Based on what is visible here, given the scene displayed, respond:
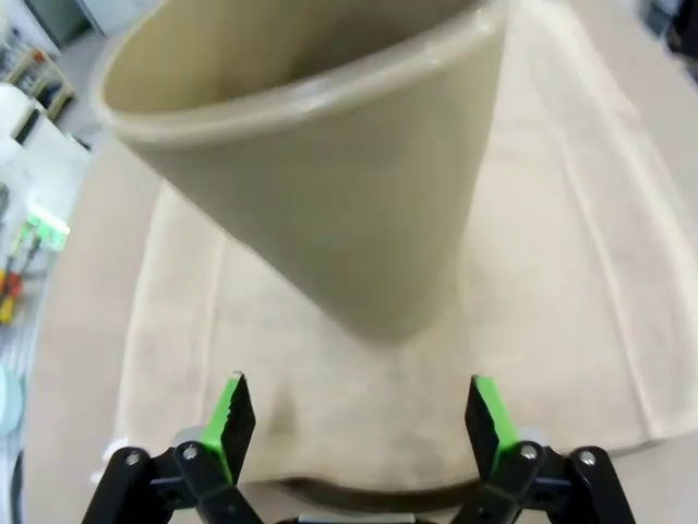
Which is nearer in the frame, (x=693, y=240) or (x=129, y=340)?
(x=693, y=240)

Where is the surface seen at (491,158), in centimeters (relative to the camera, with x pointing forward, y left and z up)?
(21.4, -8.0, 6.5)

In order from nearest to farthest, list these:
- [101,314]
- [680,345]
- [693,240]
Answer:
1. [680,345]
2. [693,240]
3. [101,314]

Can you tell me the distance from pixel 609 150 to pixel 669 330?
0.116 m

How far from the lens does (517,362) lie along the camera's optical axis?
0.163 m

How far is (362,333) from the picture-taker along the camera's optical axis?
17.5 centimetres

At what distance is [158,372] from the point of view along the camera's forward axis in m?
0.209

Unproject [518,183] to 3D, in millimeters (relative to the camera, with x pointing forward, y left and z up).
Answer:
(204, -92, 49)

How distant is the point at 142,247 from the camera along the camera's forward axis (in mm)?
255

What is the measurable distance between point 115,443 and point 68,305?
4.84 inches

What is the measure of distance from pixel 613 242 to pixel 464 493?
0.145m

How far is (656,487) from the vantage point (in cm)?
12.8

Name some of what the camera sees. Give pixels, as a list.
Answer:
- tumbler (328, 186)

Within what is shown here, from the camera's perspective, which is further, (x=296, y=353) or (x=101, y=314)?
(x=101, y=314)

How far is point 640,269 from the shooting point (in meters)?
0.166

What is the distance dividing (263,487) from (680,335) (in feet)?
0.744

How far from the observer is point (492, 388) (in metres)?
0.115

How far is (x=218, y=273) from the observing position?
22.3 centimetres
